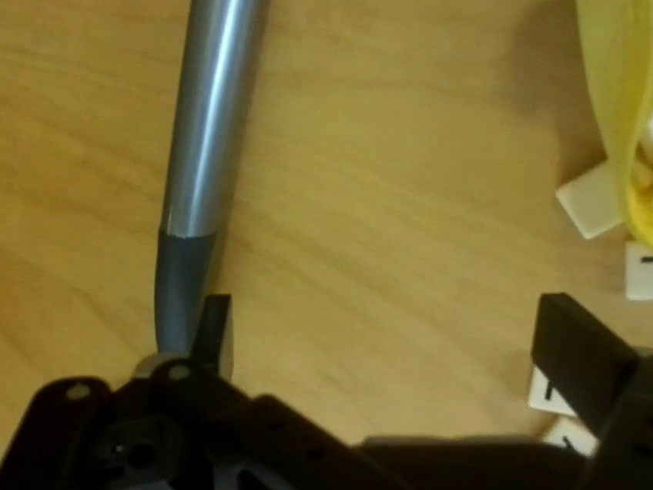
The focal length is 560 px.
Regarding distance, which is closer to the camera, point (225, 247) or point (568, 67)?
point (568, 67)

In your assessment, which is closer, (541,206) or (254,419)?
(254,419)

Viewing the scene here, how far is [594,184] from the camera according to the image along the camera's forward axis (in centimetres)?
18.2

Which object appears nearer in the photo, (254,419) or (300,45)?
(254,419)

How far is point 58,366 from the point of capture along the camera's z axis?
25.2 centimetres

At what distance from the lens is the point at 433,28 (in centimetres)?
18.5

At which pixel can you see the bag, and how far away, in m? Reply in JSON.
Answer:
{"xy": [621, 85], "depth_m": 0.154}

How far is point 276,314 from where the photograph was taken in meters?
0.221

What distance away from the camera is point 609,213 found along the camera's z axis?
7.19 inches

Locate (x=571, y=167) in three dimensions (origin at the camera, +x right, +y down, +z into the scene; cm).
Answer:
(7.7, -2.5, 18.6)

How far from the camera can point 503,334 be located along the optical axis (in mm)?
203

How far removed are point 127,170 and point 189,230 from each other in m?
0.054

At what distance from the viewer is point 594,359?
136mm

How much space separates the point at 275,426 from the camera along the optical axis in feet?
0.296

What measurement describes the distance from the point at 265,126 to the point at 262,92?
0.012 metres

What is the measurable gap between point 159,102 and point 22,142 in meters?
0.067

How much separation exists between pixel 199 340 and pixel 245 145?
9.9cm

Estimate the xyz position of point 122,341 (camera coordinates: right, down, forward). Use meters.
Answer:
(-0.089, 0.042, 0.241)
